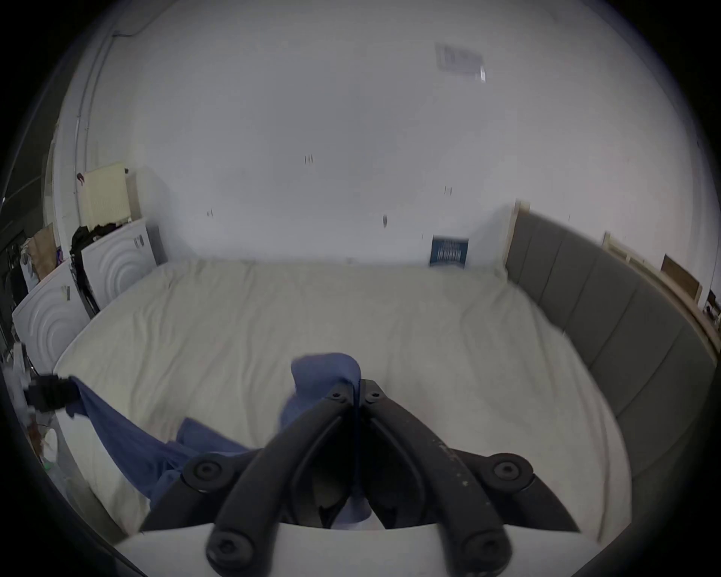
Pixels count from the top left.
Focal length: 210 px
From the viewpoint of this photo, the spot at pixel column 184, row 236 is 1073 millimeters away.
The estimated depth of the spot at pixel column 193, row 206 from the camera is 967 millimeters.
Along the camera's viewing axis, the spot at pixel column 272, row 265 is 909 millimeters out.
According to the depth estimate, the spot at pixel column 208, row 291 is 701 millimeters from the camera.
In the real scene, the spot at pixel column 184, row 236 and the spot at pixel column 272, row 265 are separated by 824 millimeters, point to point.
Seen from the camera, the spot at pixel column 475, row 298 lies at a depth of 642 millimeters.
